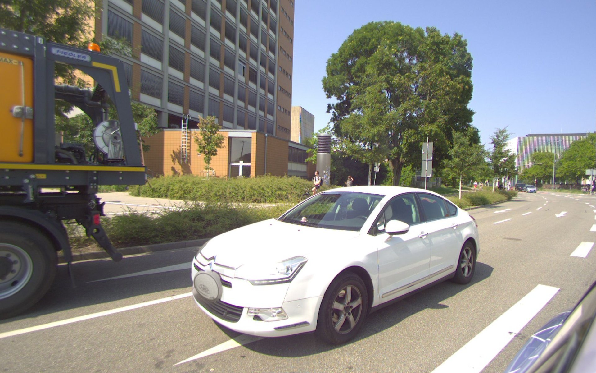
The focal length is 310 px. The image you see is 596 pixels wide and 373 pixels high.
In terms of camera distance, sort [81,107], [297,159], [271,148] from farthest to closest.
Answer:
[297,159], [271,148], [81,107]

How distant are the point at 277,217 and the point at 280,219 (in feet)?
1.23

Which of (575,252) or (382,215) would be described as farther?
(575,252)

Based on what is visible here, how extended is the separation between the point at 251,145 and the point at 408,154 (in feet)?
54.7

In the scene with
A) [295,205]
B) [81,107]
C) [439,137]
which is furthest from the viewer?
[439,137]

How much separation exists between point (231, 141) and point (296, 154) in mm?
8803

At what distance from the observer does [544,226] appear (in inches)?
445

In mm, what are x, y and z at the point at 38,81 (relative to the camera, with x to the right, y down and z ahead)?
(-3930, -1492, 4734)

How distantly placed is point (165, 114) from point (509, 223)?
30.2 meters

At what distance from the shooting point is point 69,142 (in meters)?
5.48

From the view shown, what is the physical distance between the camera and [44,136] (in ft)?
17.2

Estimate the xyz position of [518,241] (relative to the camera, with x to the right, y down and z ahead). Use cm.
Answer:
(599, 150, 823)

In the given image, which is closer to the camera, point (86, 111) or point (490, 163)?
point (86, 111)

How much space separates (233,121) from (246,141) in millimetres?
16156

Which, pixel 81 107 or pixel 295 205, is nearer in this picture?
pixel 295 205

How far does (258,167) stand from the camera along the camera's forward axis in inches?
1011

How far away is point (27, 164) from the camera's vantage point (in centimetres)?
345

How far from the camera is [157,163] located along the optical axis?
90.2 feet

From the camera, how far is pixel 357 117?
1321cm

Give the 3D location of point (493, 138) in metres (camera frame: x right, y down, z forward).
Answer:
(19.17, -4.13, 29.66)

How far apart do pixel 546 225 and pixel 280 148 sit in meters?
21.2

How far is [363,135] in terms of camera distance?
1283 centimetres

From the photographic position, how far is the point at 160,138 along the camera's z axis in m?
27.4
